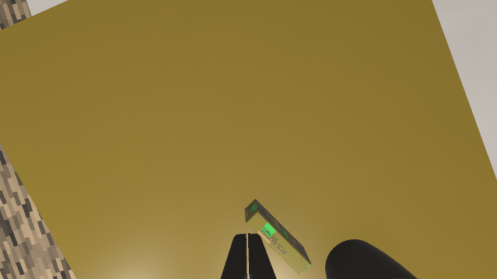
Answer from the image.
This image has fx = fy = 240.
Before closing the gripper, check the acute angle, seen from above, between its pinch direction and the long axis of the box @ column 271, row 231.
47 deg
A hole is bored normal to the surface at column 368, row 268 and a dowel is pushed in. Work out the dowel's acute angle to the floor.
3 deg
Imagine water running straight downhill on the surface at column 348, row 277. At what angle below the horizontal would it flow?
86 deg
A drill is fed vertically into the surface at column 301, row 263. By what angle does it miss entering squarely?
1 deg
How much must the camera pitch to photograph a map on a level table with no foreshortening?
9 deg
